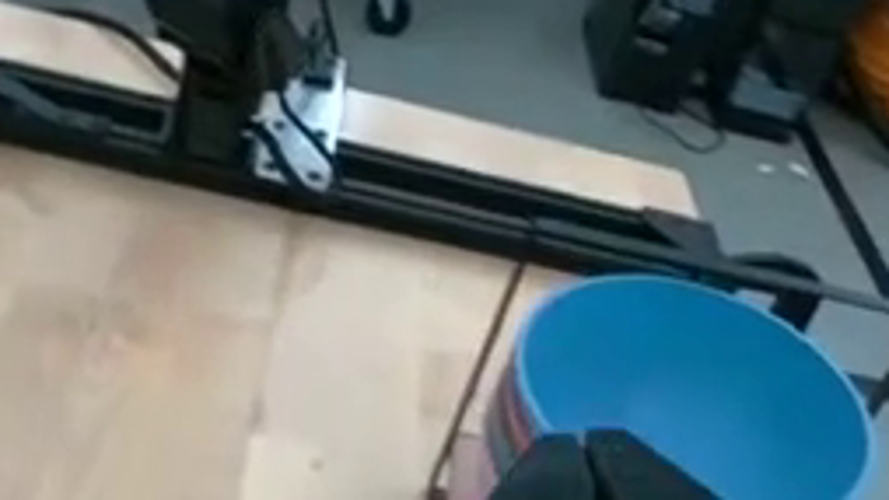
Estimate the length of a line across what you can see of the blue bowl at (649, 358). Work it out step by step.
Real size ≈ 14.8 cm
Edges: (529, 320), (869, 468)
Apparent size = √((869 - 529)² + (468 - 320)²) = 371 px
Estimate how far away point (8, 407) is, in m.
0.564
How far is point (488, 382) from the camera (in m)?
0.686
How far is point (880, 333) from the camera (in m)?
2.510
